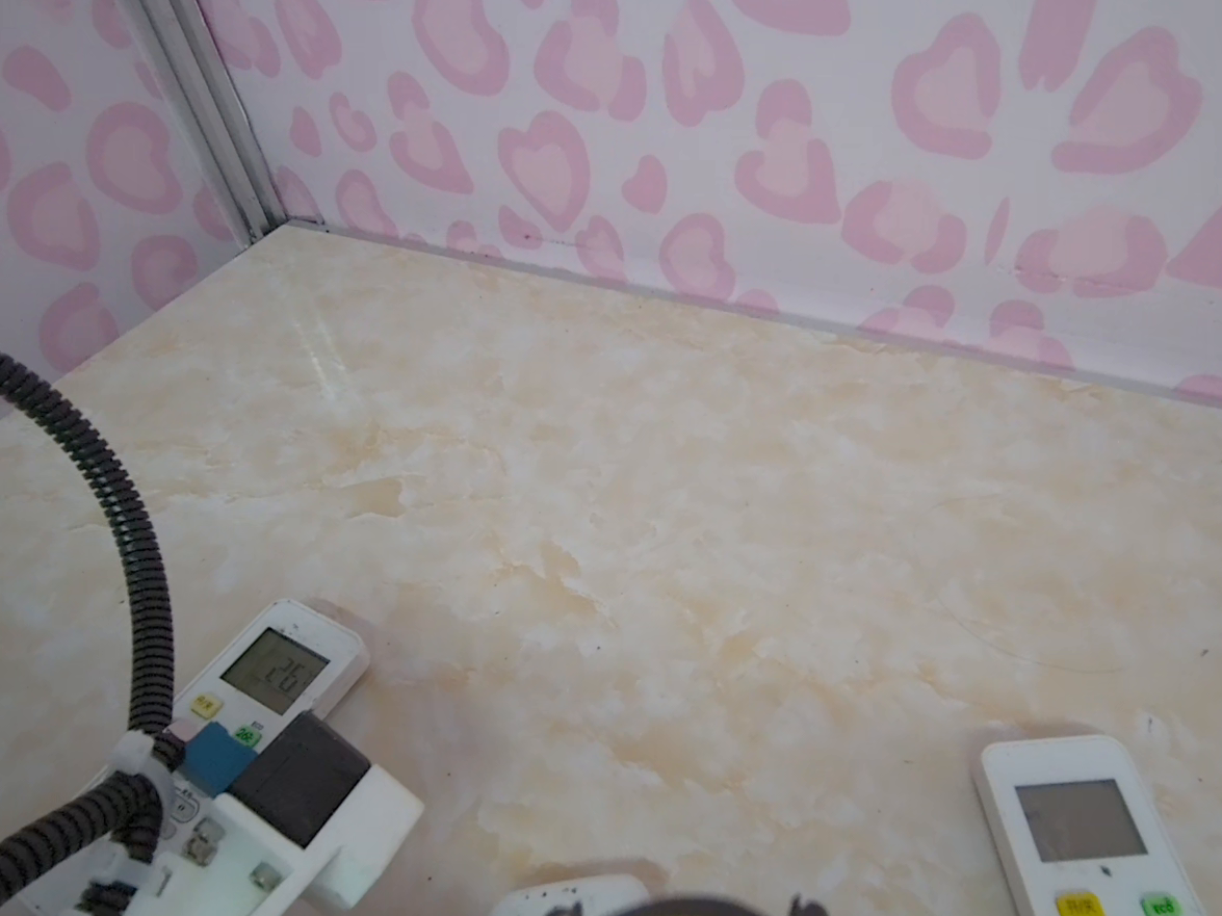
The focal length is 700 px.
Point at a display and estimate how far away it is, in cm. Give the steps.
Location: (1081, 821)
Endpoints: (1027, 825), (1132, 816)
Apparent size = sqrt((1132 - 1027)^2 + (825 - 816)^2) = 105 px
Physical size ≈ 3.7 cm
Distance = focal length * physical size / apparent size = 700 * 3.7 / 105 = 24.7 cm
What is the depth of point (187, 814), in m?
0.17
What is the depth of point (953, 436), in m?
0.39
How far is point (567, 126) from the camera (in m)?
0.48
